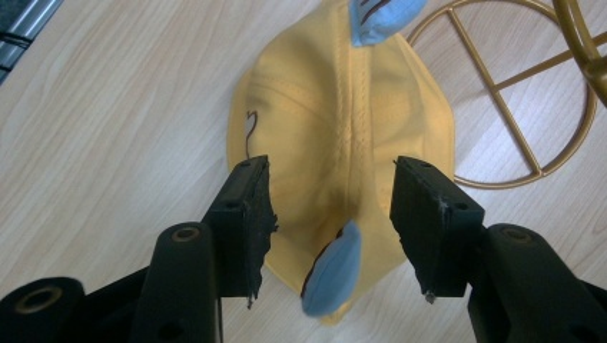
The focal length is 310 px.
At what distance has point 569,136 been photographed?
9.82 inches

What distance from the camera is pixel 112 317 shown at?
6.1 cm

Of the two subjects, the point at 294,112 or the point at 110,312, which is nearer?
the point at 110,312

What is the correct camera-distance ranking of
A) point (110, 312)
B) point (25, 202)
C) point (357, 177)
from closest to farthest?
point (110, 312) < point (357, 177) < point (25, 202)

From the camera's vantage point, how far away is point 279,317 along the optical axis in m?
0.260

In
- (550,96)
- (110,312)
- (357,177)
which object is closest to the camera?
(110,312)

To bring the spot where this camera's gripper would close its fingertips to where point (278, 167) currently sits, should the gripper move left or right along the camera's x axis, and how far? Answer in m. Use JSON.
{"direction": "left", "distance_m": 0.023}

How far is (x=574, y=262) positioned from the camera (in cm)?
24.9

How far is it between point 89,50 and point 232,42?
12.7 cm

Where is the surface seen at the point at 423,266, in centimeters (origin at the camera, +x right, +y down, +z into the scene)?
(3.3, 2.6, 8.4)

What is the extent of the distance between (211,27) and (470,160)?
0.244m

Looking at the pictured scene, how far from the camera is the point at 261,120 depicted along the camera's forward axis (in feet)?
0.550

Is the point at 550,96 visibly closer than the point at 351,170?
No

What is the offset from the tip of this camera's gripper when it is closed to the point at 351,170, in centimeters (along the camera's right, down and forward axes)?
(1.0, -0.8, 1.3)

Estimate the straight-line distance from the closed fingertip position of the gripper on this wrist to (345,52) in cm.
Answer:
6.5

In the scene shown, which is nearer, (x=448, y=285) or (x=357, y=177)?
(x=448, y=285)

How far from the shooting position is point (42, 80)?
0.887 ft

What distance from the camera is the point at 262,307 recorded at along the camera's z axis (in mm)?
260

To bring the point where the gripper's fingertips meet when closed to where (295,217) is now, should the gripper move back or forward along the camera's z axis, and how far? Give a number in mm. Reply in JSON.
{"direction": "forward", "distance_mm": 42}

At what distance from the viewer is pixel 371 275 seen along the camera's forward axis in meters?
0.163

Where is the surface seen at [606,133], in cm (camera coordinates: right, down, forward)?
(24.3, -3.1, 24.8)

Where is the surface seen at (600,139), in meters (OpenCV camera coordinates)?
(0.239, -0.026, 0.248)

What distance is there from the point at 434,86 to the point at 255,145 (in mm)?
157

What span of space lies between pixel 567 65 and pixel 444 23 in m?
0.104

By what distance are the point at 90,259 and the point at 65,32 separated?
0.200 meters

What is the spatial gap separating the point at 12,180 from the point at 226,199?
30.4 cm

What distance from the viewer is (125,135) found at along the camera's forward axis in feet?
0.875
